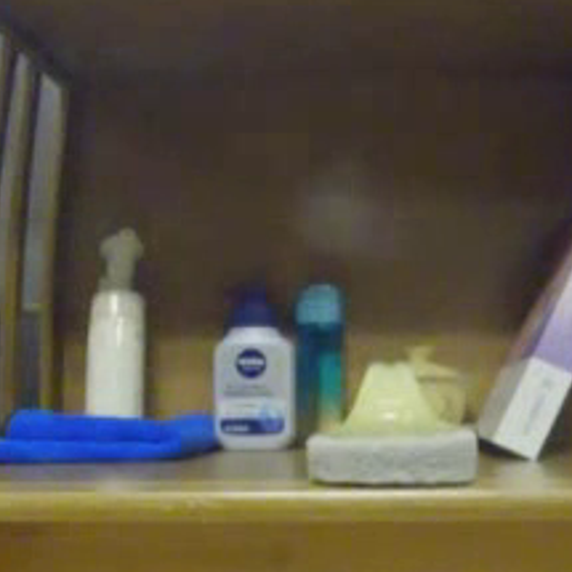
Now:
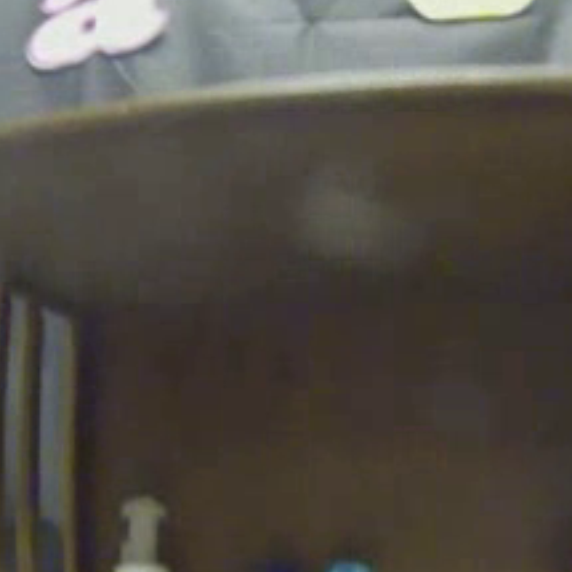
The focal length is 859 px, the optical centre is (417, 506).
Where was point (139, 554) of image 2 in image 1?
[117, 284]
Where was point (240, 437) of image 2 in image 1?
[217, 188]
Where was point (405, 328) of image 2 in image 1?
[376, 96]
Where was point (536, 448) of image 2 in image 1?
[493, 200]
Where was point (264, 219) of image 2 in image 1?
out of view
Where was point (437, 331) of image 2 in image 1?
[405, 99]
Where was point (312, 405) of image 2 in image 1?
[287, 159]
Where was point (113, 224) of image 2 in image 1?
out of view
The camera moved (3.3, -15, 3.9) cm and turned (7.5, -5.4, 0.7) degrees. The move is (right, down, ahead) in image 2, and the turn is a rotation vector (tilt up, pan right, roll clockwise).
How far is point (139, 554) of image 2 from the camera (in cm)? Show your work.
In image 1: (117, 284)
Lens distortion: too large to triangulate
Depth ≈ 62.5 cm
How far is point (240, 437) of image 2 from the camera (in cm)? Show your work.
In image 1: (217, 188)
Lens distortion: too large to triangulate
Depth ≈ 65.4 cm
